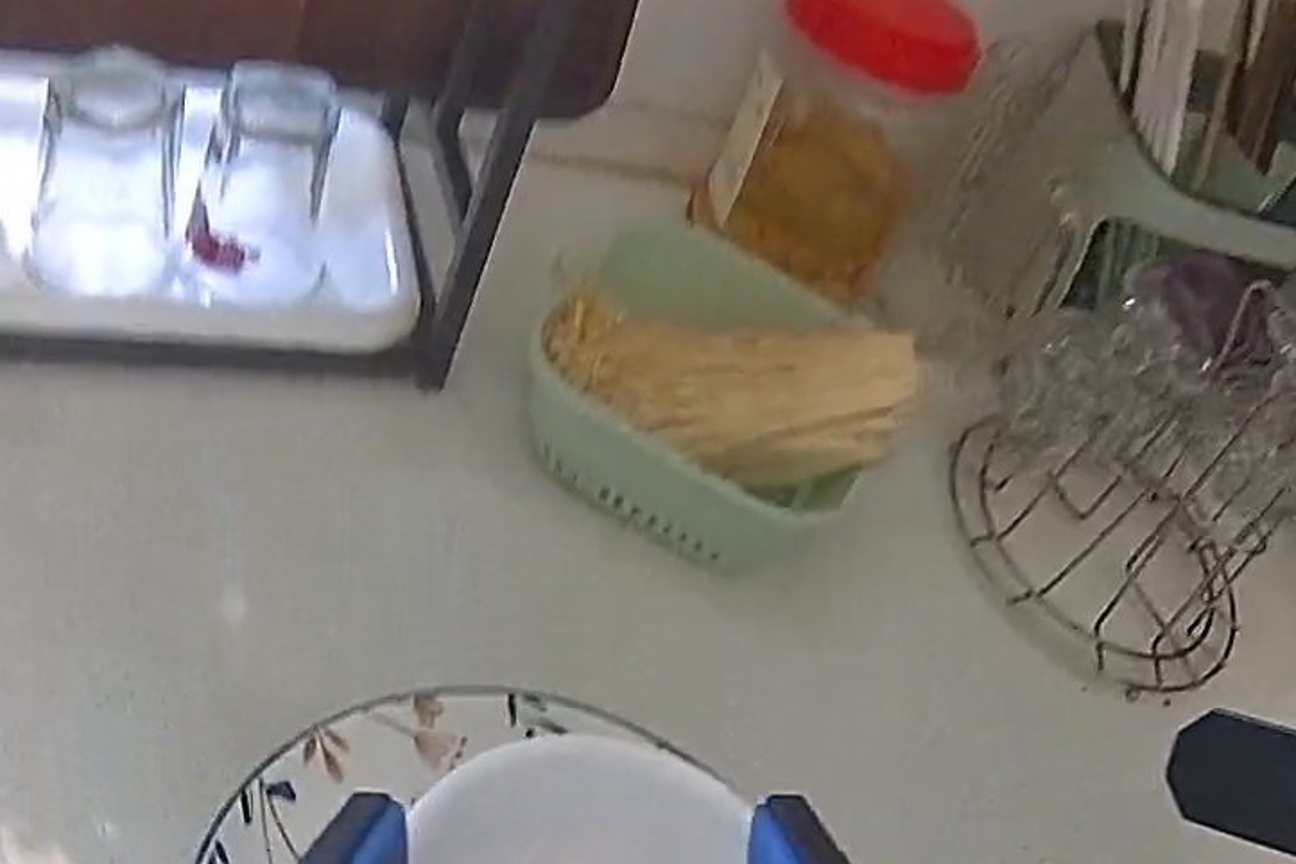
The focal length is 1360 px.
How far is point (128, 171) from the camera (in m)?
0.50
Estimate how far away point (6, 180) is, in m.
0.50
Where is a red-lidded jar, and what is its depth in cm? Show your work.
Position in the image: (846, 104)
Edges: (754, 79), (927, 162)
Size in pixels = sqrt((927 - 754)^2 + (162 - 79)^2) = 192 px
Physical size ≈ 8.7 cm
Depth = focal length * physical size / size in pixels = 1360 * 8.7 / 192 = 61.6 cm
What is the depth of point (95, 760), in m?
0.40
